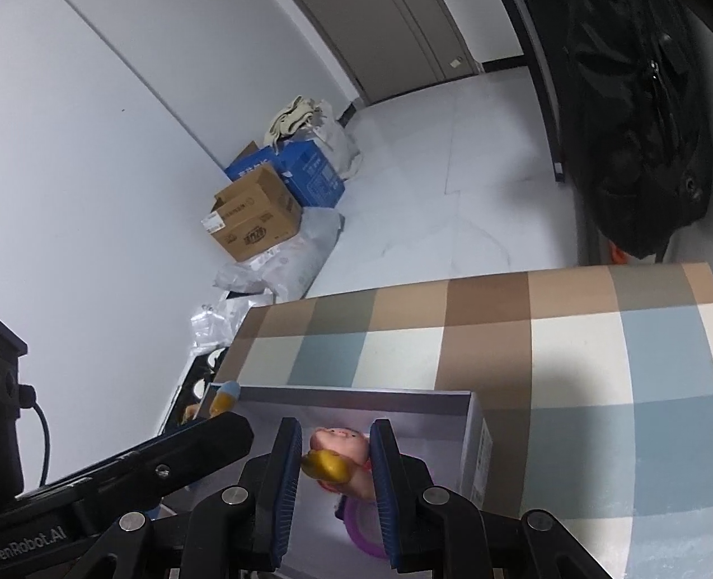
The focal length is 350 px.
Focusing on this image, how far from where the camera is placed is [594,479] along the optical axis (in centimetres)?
12.3

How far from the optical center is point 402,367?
23.2cm

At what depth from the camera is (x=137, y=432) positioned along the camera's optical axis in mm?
820

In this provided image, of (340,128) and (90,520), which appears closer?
(90,520)

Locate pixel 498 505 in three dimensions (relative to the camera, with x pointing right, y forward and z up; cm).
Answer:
(7.5, 14.1, -10.7)

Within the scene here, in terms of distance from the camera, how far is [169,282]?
998 mm

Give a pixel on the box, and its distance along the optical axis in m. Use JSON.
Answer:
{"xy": [473, 439], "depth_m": 0.124}

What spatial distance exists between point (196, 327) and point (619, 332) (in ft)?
3.564

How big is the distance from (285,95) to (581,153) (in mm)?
1695

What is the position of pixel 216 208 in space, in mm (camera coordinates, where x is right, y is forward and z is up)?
(-485, 1130, 299)

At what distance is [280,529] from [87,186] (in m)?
1.111

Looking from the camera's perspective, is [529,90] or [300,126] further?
[529,90]

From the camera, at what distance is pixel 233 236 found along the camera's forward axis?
3.565 feet

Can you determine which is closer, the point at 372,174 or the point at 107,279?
the point at 107,279

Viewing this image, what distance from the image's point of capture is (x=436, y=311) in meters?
0.250

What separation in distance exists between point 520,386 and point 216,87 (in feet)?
5.164

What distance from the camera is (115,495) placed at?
6.8 cm

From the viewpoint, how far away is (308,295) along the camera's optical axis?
3.503 ft
